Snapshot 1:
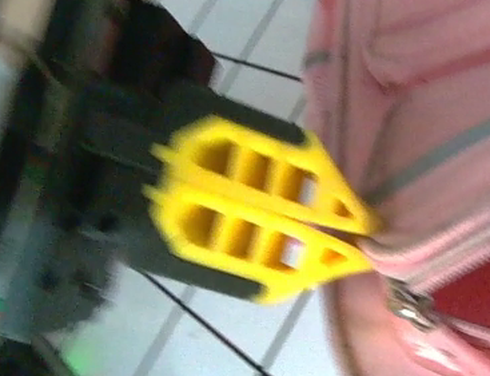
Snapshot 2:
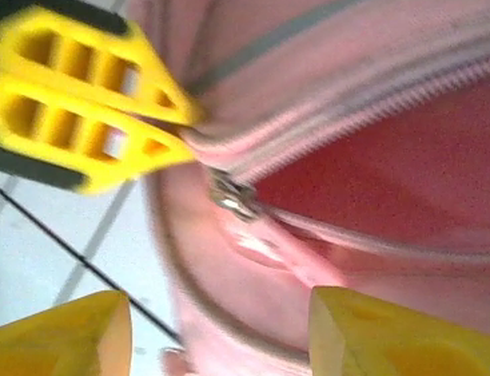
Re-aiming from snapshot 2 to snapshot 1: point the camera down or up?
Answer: up
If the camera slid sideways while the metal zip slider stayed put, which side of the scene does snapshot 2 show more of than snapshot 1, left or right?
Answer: right
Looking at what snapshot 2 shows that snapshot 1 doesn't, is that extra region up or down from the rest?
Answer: down
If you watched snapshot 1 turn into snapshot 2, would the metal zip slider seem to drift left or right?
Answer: left
